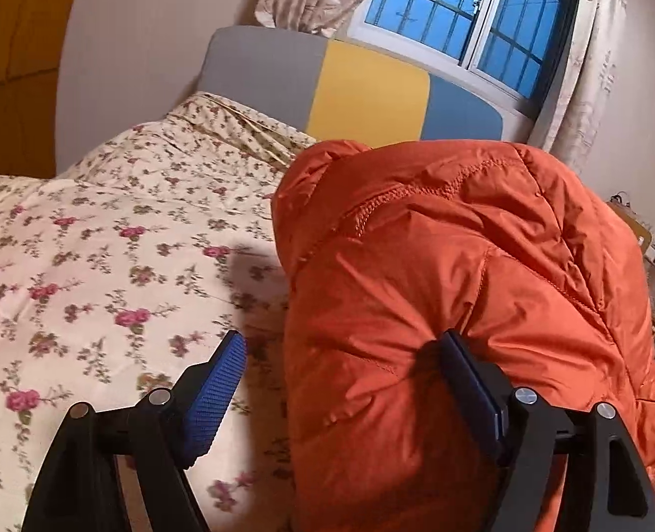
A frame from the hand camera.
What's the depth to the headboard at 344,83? approx. 844 millimetres
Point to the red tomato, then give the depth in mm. no red tomato in this image
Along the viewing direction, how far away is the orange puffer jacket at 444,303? approx. 113 millimetres
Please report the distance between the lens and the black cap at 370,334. not visible
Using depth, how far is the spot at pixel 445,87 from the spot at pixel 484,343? approx. 1122 millimetres
